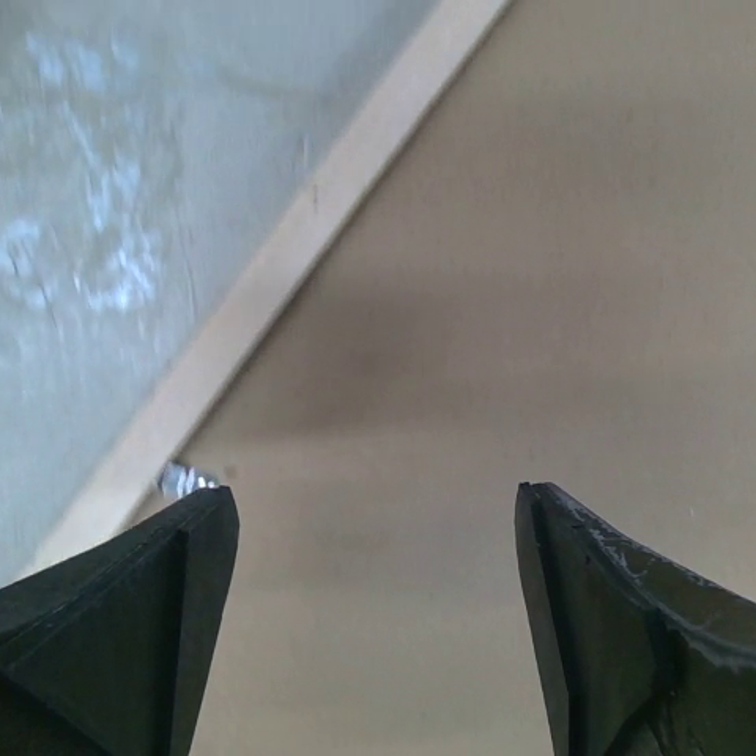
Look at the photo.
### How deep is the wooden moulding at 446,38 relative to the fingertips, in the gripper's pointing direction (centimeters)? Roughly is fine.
12 centimeters

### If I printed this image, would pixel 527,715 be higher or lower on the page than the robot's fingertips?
Lower

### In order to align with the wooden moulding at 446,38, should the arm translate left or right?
Right

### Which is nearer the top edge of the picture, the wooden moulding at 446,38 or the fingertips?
The wooden moulding at 446,38

